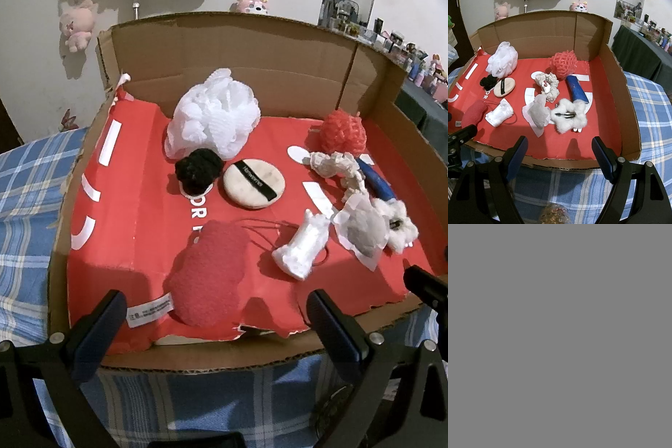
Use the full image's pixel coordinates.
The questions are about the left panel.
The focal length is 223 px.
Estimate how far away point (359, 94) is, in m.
0.221
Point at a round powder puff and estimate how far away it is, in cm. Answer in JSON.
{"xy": [254, 188], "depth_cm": 18.4}
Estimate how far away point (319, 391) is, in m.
0.114
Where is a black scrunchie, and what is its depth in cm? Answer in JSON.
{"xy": [198, 170], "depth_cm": 17.2}
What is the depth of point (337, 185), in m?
0.209
